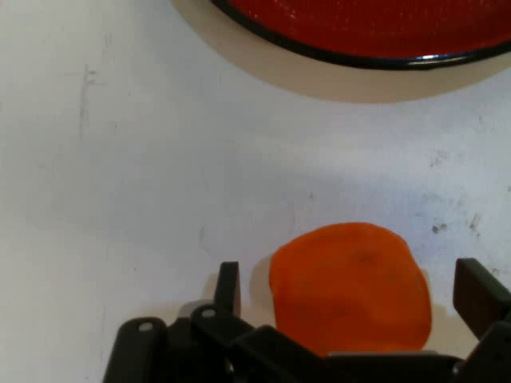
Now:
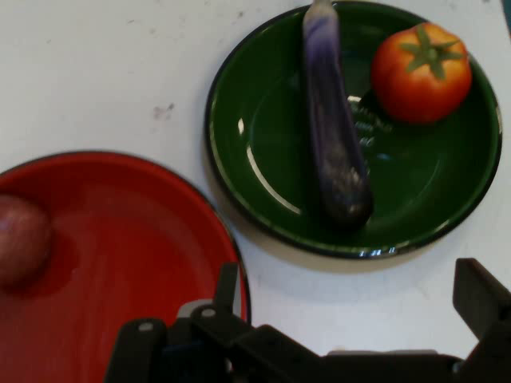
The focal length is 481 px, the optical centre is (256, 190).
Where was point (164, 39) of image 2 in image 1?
out of view
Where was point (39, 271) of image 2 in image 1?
out of view
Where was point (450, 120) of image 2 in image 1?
out of view
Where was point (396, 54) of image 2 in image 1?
out of view
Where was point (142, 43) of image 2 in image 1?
out of view
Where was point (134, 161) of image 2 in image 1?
out of view
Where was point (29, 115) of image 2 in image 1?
out of view
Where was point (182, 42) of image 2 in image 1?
out of view
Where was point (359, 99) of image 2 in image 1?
out of view
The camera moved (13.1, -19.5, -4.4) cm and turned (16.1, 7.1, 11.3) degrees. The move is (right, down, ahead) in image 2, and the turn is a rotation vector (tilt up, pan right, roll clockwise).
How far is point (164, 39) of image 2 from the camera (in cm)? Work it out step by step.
In image 1: out of view, so can't triangulate
Estimated depth: about 45.4 cm
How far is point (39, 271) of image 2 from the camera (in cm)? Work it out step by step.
In image 1: out of view, so can't triangulate
Estimated depth: about 36.0 cm
